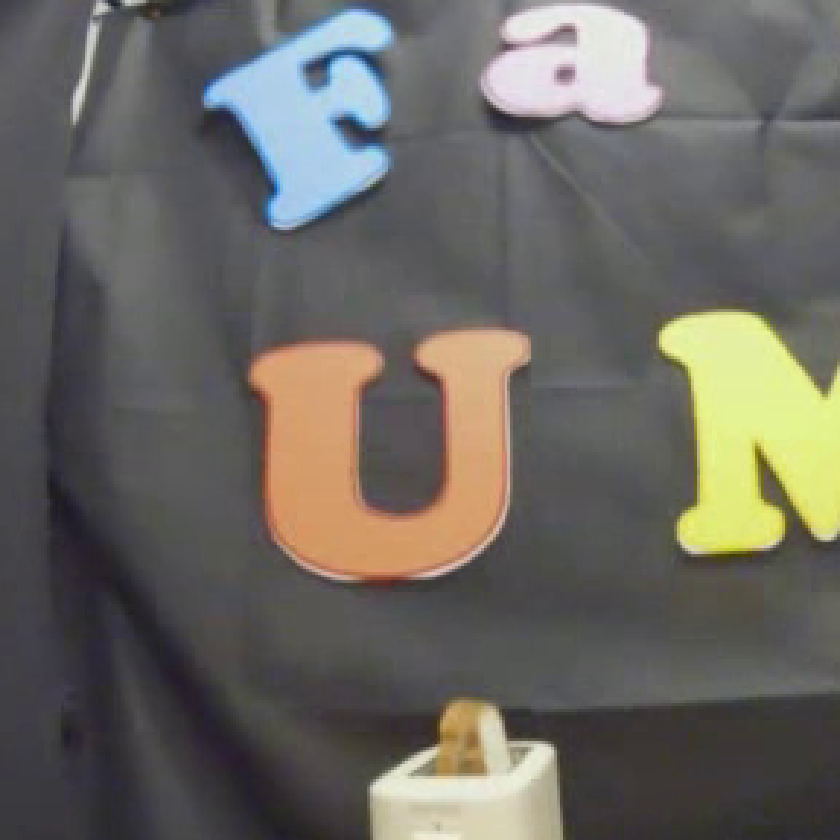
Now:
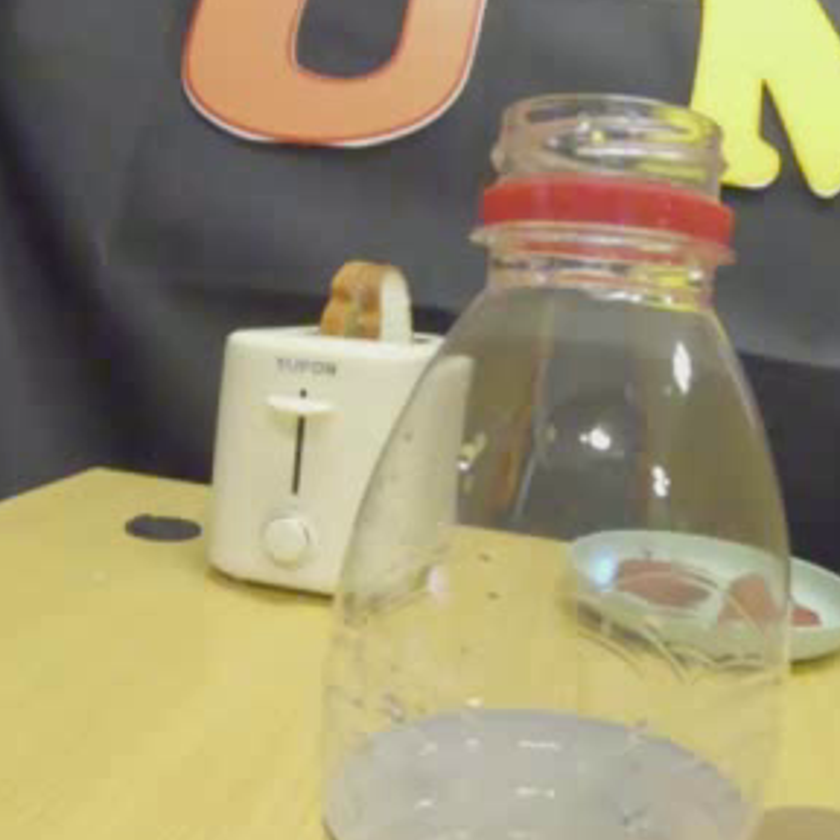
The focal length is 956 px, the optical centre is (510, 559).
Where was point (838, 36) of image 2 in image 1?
[810, 379]
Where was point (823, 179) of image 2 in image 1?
[824, 524]
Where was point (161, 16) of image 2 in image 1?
[236, 463]
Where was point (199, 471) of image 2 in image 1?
out of view
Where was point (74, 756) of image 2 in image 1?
out of view
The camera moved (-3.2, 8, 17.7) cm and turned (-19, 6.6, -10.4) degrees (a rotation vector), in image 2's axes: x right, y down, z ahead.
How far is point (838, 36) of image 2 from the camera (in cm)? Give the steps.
Same point in image 1: (810, 379)
Lens distortion: too large to triangulate
Estimated depth ≈ 75.2 cm
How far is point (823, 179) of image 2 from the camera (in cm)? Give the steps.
Same point in image 1: (824, 524)
Lens distortion: too large to triangulate
Estimated depth ≈ 78.0 cm
